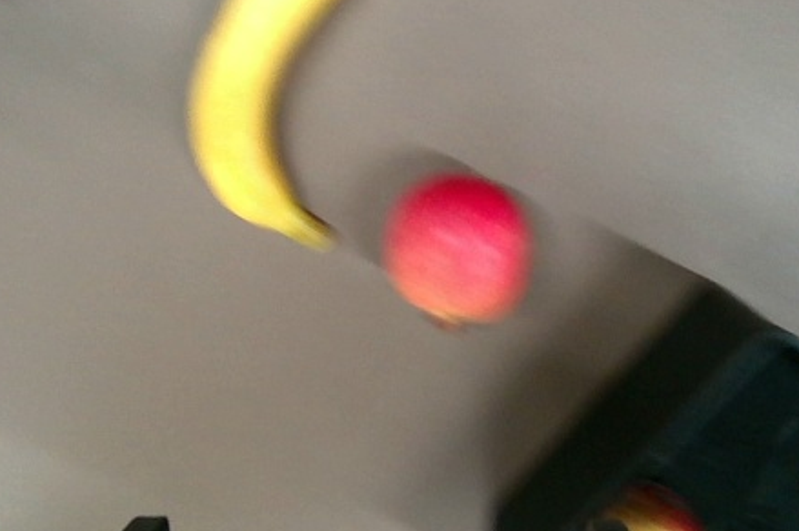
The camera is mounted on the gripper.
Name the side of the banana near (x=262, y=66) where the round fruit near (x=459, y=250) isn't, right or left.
Left.
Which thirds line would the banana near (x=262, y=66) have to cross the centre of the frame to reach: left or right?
Right.
